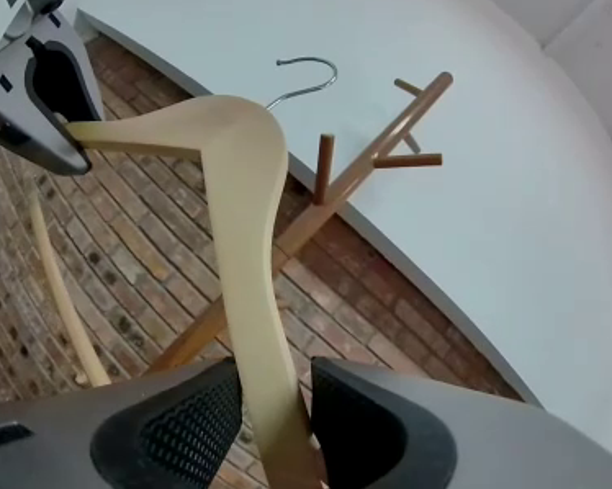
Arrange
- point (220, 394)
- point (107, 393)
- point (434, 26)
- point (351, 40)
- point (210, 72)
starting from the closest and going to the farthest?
point (107, 393)
point (220, 394)
point (210, 72)
point (351, 40)
point (434, 26)

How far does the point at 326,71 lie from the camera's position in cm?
56.8

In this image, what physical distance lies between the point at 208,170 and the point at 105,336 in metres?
0.67

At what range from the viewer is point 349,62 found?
58.5 cm

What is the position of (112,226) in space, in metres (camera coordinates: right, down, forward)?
(-0.519, -0.044, 0.552)

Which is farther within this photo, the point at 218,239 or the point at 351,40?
the point at 351,40

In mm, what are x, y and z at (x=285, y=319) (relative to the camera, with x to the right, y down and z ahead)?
(-49, 185, 592)

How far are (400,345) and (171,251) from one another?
64.9cm

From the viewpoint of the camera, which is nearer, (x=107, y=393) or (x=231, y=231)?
(x=107, y=393)

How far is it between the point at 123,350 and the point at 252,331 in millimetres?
640

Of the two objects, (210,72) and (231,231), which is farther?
(210,72)

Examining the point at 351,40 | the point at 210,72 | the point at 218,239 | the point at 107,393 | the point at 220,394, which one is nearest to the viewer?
the point at 107,393

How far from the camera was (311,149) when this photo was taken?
1.711ft

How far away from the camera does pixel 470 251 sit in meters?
0.55

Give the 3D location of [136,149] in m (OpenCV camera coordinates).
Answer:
(-0.097, -0.055, 0.118)

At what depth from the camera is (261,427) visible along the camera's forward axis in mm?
92

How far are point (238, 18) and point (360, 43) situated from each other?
380 mm

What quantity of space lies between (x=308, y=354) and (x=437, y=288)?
1.120 feet

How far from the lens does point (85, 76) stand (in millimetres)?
129

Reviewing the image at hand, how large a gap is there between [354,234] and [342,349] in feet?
0.97

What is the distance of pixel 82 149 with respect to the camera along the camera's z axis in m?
0.13

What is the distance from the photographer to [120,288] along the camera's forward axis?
1.744 ft

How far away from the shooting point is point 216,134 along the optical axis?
0.12 meters
